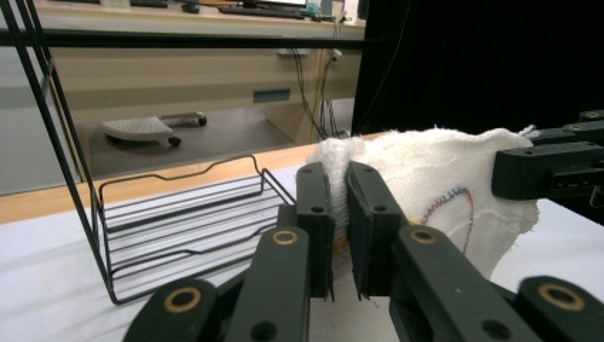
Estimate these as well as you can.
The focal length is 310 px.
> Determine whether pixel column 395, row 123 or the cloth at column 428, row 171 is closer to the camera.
cloth at column 428, row 171
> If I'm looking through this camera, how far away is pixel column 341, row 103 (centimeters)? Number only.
189.6
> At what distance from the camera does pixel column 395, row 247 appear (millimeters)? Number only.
73
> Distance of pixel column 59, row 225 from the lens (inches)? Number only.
14.0
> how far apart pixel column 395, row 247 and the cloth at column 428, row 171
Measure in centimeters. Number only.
5.9
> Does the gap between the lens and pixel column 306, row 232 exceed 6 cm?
yes
